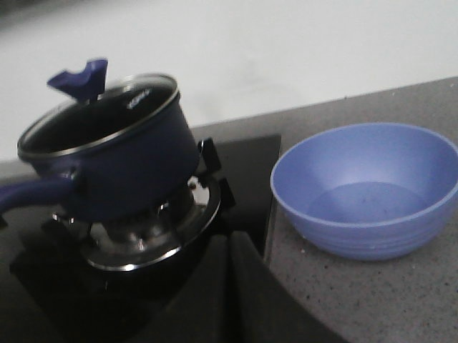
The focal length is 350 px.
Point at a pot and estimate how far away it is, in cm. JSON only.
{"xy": [109, 153], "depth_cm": 30.1}
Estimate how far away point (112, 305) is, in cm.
33.2
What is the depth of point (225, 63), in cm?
59.4
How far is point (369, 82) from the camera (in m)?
0.571
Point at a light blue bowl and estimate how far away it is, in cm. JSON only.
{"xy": [368, 191], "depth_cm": 35.0}
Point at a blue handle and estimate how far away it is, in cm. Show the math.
Location: (48, 191)
Opposite edges: (34, 180), (39, 204)
Span in the image = √((39 - 34)² + (204 - 180)²) = 25 px
Actual span ≈ 1.9 cm
Depth = focal length · actual span / span in the image = 350 · 1.9 / 25 = 26.6 cm
